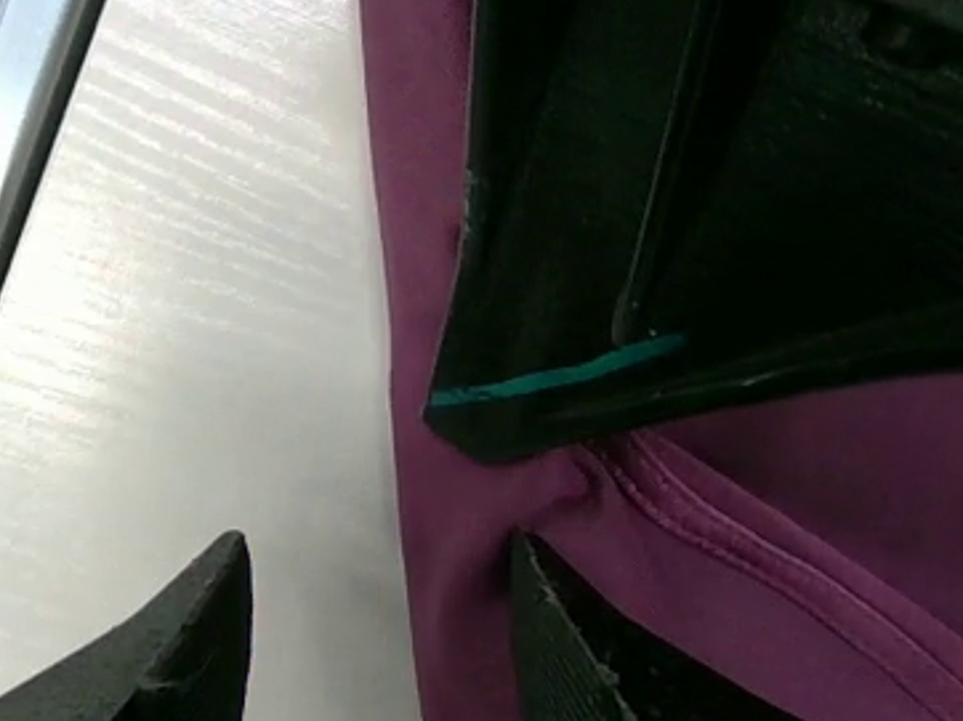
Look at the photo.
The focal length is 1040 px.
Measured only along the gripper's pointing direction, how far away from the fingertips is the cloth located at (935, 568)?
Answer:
1.6 centimeters
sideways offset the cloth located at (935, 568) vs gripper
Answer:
Right 9.9 centimeters
